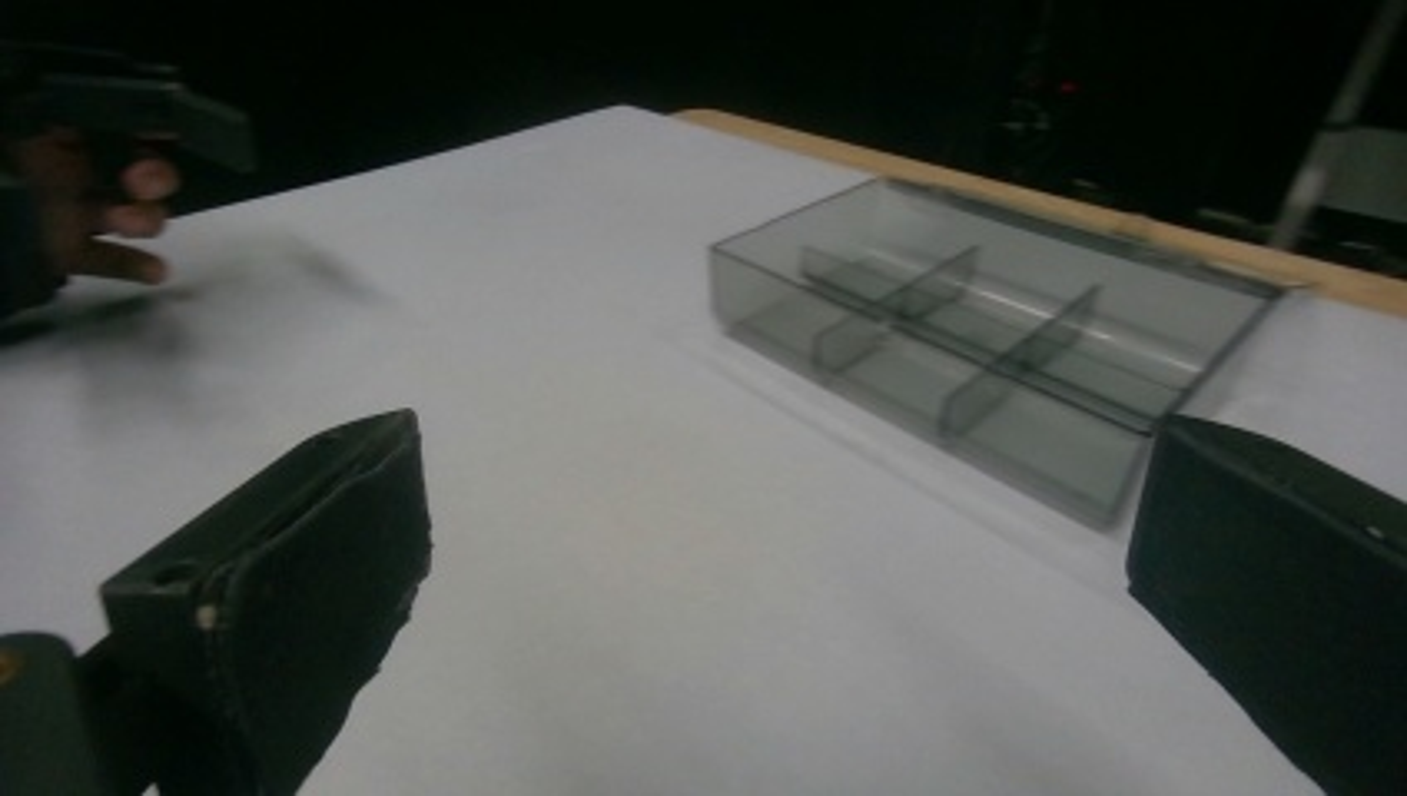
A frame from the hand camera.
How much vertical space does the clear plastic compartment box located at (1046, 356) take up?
4.6 cm
